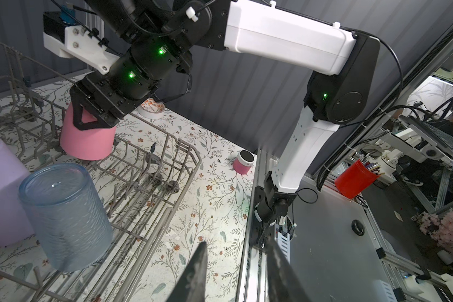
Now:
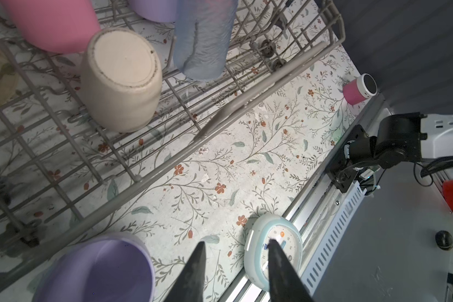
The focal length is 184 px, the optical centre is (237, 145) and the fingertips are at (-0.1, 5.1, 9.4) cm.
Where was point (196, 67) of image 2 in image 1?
[78, 260]
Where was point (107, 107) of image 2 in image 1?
out of view
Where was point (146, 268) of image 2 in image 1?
out of view
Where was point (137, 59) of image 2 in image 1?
out of view
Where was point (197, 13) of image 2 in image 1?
[54, 228]
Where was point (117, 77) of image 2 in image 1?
out of view
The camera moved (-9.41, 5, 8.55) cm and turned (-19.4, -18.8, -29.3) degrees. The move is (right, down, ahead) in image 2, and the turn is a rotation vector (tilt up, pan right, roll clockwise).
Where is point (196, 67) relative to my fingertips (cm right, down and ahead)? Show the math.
In image 1: (78, 260)
Lens distortion: small, but non-square pixels can throw off triangulation
Estimated depth ≈ 26.8 cm
Right of the camera ≈ -5.9 cm
Down from the camera ≈ -10.6 cm
From the fingertips = (right, down, depth) - fingertips = (-5.9, -10.6, 26.8) - (-0.1, 5.1, 9.4) = (-5.8, -15.7, 17.4) cm
Would closing now pinch that exact spot? no
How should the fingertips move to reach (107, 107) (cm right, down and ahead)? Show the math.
In image 1: out of view, so can't triangulate
Estimated depth ≈ 16.5 cm
Right of the camera ≈ -11.6 cm
Down from the camera ≈ -3.2 cm
From the fingertips = (right, down, depth) - fingertips = (-11.6, -3.2, 16.5) - (-0.1, 5.1, 9.4) = (-11.5, -8.3, 7.1) cm
Would closing now pinch that exact spot? no
